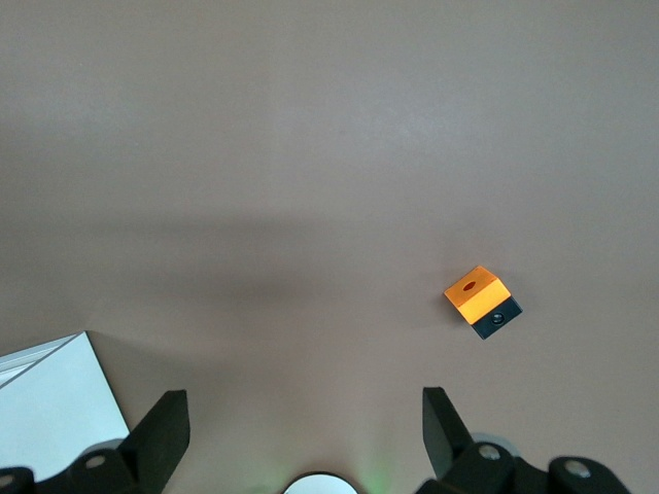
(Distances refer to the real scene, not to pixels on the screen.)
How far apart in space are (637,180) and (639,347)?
280mm

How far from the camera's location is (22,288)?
2.109ft

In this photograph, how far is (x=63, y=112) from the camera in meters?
0.583

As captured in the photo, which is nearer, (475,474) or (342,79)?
(475,474)

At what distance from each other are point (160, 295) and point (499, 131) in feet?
1.924

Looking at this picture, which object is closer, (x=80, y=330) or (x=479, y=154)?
(x=479, y=154)

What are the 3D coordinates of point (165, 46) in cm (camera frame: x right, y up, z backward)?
(-23.7, 28.7, -56.1)

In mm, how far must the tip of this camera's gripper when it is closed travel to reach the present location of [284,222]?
469

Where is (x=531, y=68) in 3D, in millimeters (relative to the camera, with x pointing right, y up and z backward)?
(286, 258, -565)

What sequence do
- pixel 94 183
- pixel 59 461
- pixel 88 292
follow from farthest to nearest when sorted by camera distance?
pixel 88 292 → pixel 94 183 → pixel 59 461

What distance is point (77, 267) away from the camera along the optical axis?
0.635 metres

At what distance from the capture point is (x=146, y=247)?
628 mm

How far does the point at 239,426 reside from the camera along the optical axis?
0.699 metres

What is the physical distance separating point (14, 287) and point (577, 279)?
2.985 feet

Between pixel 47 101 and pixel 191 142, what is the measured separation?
0.216 metres

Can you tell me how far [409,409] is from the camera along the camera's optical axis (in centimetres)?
68.9

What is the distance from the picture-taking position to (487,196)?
0.607 m

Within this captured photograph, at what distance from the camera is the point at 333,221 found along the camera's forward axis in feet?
2.024

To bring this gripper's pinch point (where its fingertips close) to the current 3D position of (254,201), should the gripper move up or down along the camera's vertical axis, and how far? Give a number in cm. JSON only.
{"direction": "up", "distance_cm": 13.2}

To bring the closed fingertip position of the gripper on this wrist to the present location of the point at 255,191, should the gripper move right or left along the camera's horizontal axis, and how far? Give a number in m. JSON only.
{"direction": "left", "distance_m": 0.105}

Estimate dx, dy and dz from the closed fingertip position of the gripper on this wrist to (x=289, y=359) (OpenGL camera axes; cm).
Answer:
(-6.0, -12.7, -50.5)

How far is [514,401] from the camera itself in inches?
26.96

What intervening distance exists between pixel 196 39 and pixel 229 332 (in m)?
0.447

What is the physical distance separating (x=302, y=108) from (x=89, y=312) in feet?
1.568

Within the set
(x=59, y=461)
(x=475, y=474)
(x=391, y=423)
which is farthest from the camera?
(x=391, y=423)

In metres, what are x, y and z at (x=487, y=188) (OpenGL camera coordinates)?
(0.236, 0.091, -0.604)
